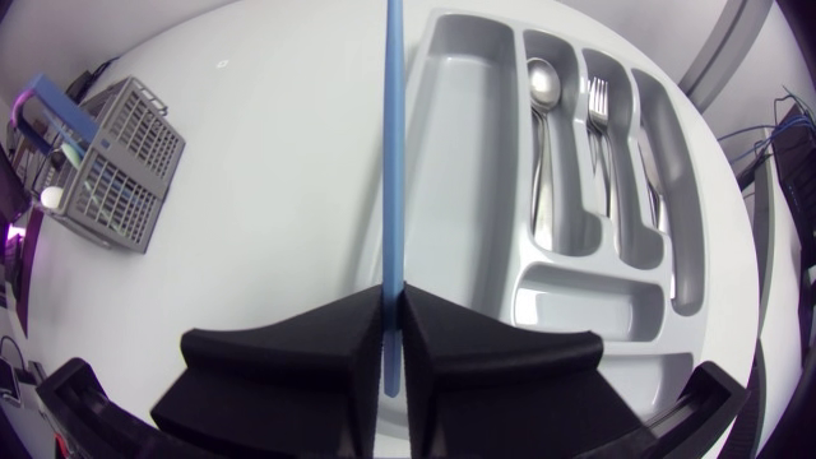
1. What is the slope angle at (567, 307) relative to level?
5 degrees
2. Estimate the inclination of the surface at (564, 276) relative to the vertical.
13 degrees
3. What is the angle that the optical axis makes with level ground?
70 degrees
